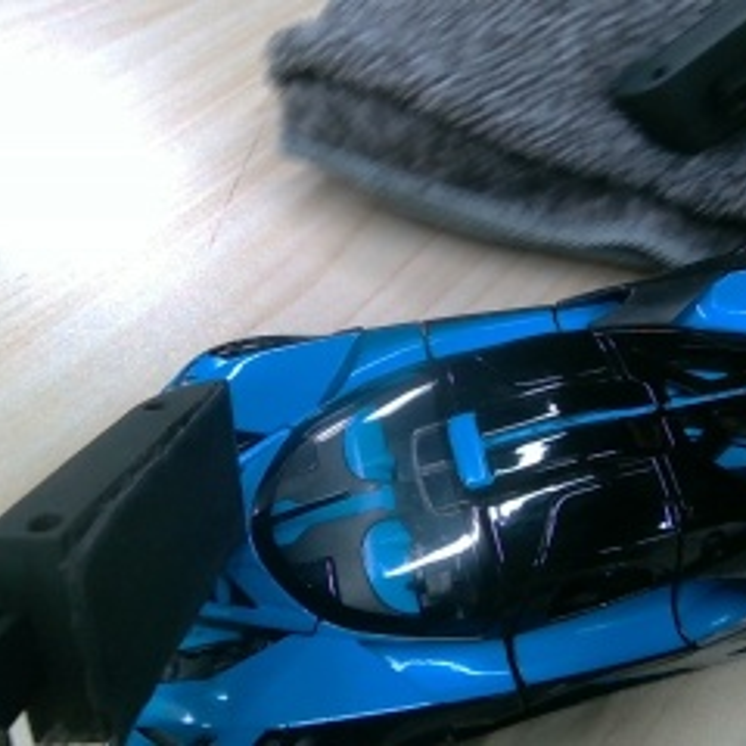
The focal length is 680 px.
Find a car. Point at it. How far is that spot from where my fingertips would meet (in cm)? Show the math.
Where the fingertips would meet: pixel (515, 418), depth ≈ 11.4 cm
Car: pixel (523, 470), depth ≈ 9.2 cm
Ahead = object depth − fingertip depth = 9.2 − 11.4 = -2.2 cm
Right of the fingertips ≈ -0.1 cm
Down from the fingertips ≈ 0.6 cm
Total distance = √(ahead² + right² + down²) = √((-2.2)² + (-0.1)² + 0.6²) = 2.3 cm
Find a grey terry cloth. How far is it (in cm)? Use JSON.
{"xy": [446, 91], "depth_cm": 13.8}
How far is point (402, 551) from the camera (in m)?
0.094
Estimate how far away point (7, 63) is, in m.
0.196
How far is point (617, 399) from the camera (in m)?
0.099
